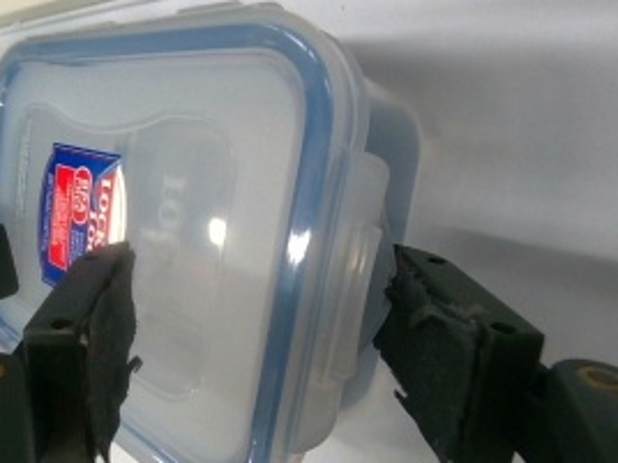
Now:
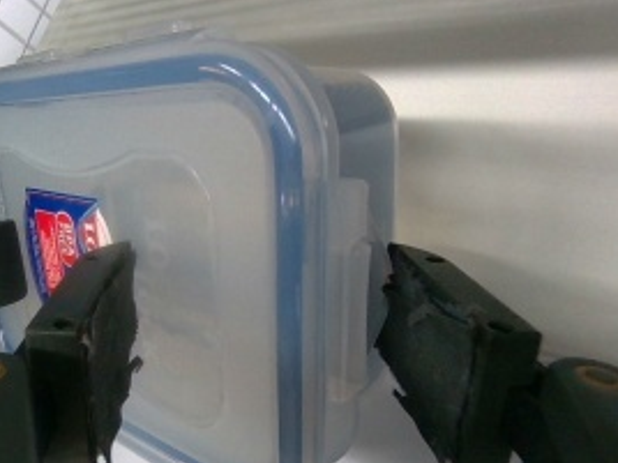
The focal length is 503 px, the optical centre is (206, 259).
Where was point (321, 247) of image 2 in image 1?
moved
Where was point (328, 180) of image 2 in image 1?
moved
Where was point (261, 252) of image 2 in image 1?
moved
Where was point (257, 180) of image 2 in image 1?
moved
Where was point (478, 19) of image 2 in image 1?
out of view
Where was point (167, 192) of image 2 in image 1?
moved
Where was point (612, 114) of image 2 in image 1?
out of view
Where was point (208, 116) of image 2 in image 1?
moved
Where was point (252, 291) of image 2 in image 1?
moved
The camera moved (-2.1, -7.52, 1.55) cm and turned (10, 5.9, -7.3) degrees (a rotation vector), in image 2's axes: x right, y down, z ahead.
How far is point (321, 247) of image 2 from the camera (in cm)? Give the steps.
Match in image 1: it moved, so can't triangulate
Estimated depth: about 7.7 cm
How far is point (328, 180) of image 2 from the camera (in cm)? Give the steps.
Match in image 1: it moved, so can't triangulate
Estimated depth: about 7.5 cm
